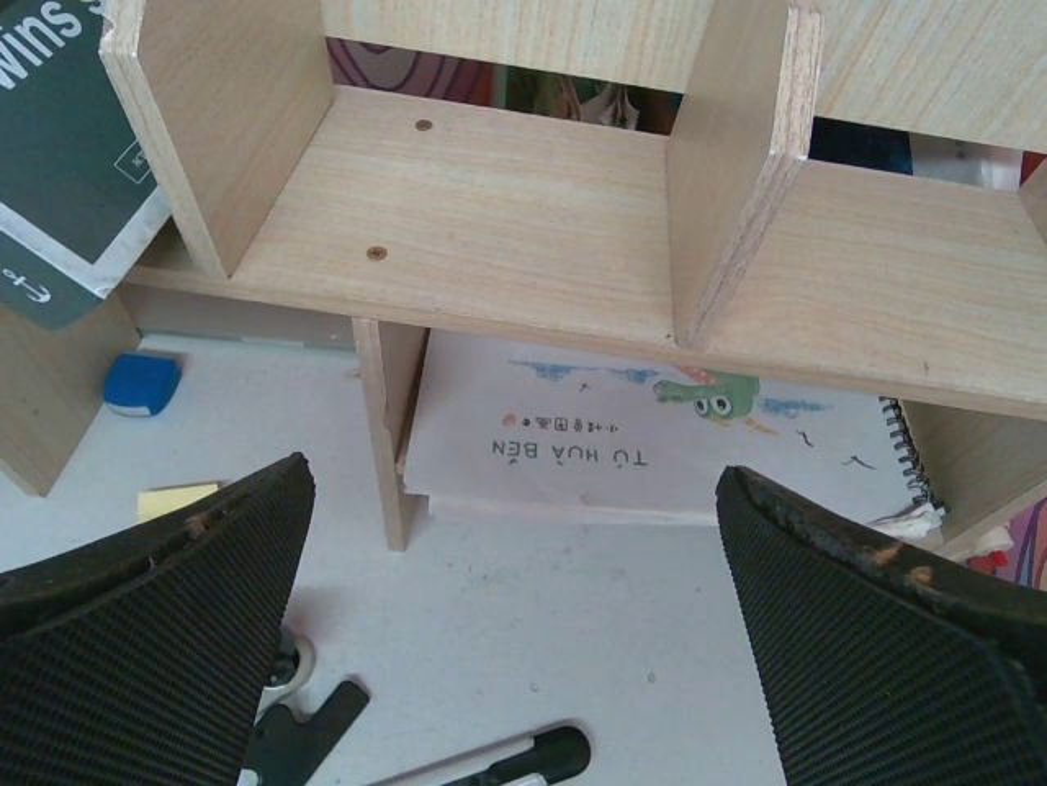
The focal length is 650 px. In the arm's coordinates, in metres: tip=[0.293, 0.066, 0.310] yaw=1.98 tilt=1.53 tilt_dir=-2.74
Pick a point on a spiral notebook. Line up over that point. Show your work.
Spiral notebook: pixel (525, 433)
Spot straight below the gripper: (471, 731)
Error right in the picture ≈ 0.018 m
Error up in the picture ≈ 0.125 m
Picture right, in the arm's axes = (cos(yaw), sin(yaw)) = (cos(1.98), sin(1.98)) = (-0.398, 0.917)
Picture up, in the arm's axes = (-sin(yaw), cos(yaw)) = (-0.917, -0.398)
Move = error right · picture right + error up · picture up = 0.018 · (-0.398, 0.917) + 0.125 · (-0.917, -0.398) = (-0.122, -0.033) m
New position = tip + move = (0.293, 0.066) + (-0.122, -0.033) = (0.171, 0.033) m
Distance to move = √((-0.122)² + (-0.033)²) = 0.126 m
Already lined up (within 0.02 m)? 0.126 ≥ 0.02, so no
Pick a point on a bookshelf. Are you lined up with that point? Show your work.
Bookshelf: pixel (475, 220)
Spot straight below the gripper: (471, 731)
Error right in the picture ≈ -0.015 m
Error up in the picture ≈ 0.158 m
Picture right, in the arm's axes = (cos(yaw), sin(yaw)) = (cos(1.98), sin(1.98)) = (-0.398, 0.917)
Picture up, in the arm's axes = (-sin(yaw), cos(yaw)) = (-0.917, -0.398)
Move = error right · picture right + error up · picture up = -0.015 · (-0.398, 0.917) + 0.158 · (-0.917, -0.398) = (-0.139, -0.077) m
New position = tip + move = (0.293, 0.066) + (-0.139, -0.077) = (0.154, -0.011) m
Distance to move = √((-0.139)² + (-0.077)²) = 0.159 m
Lined up (within 0.02 m)? 0.159 ≥ 0.02, so no
